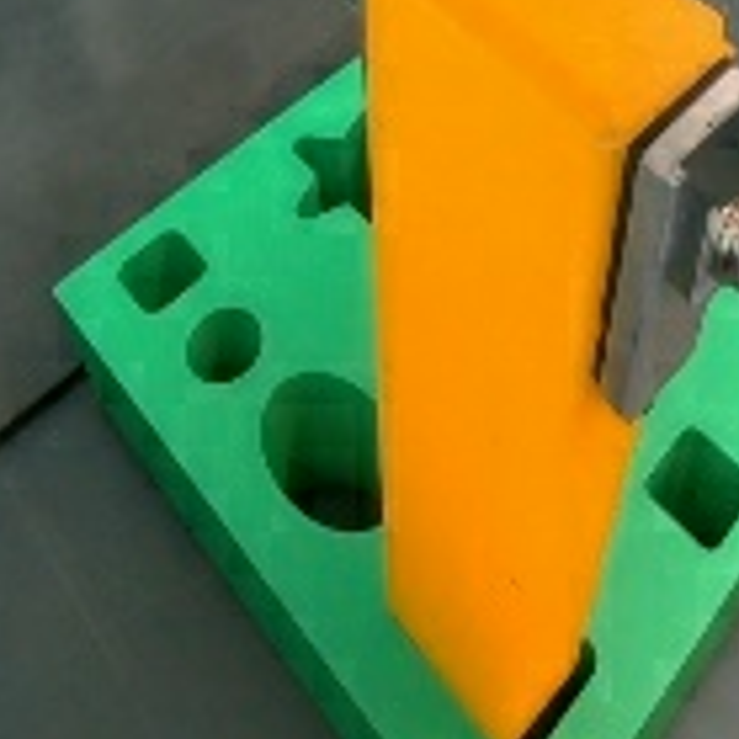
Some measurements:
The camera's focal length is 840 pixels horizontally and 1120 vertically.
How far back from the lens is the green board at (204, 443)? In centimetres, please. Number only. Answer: 27.3
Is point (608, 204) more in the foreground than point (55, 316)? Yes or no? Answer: yes
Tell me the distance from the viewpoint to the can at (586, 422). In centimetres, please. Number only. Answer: not in the image
